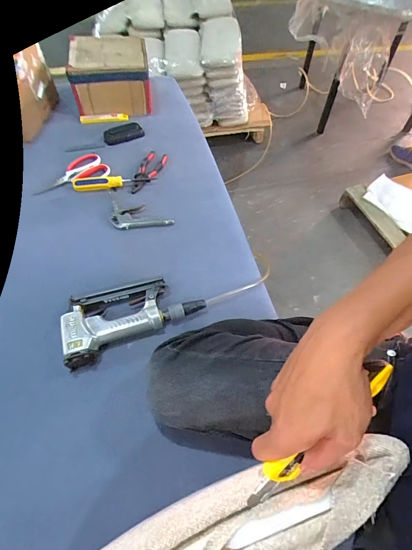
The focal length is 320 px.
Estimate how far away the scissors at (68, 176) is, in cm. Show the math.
Edges: (33, 194), (110, 172)
Real span across the line of sight ~ 20.0 cm
Apparent span = sqrt((110 - 33)**2 + (194 - 172)**2) = 80 px
Depth = focal length * real span / apparent span = 320 * 20.0 / 80 = 80.0 cm
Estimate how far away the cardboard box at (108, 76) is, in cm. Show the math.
Edges: (66, 75), (149, 75)
Real span across the line of sight ~ 24.6 cm
Apparent span = 149 - 66 = 83 px
Depth = focal length * real span / apparent span = 320 * 24.6 / 83 = 94.8 cm
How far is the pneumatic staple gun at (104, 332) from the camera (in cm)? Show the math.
Edges: (65, 366), (204, 299)
Real span across the line of sight ~ 28.0 cm
Apparent span = sqrt((204 - 65)**2 + (366 - 299)**2) = 154 px
Depth = focal length * real span / apparent span = 320 * 28.0 / 154 = 58.2 cm
